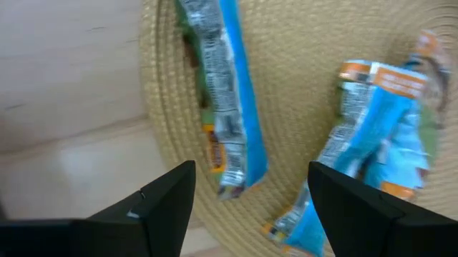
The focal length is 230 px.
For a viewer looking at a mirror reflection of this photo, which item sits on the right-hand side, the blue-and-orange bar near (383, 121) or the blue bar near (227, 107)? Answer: The blue bar.
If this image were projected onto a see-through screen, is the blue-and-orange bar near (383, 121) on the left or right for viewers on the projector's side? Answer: Right.
